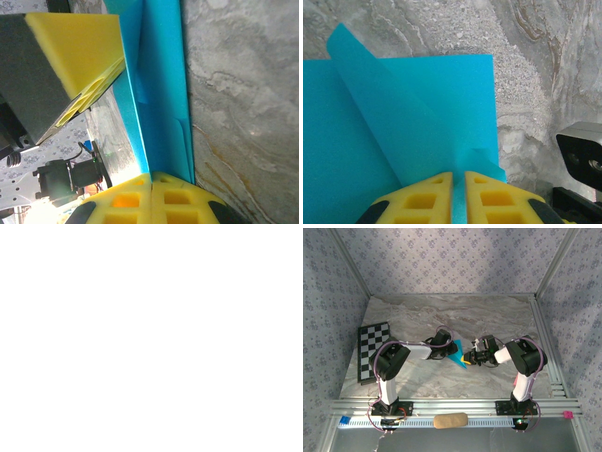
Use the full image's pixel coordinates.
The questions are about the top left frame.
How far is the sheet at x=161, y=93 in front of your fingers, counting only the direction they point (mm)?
7 mm.
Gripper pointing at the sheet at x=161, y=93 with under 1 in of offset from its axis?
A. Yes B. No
B
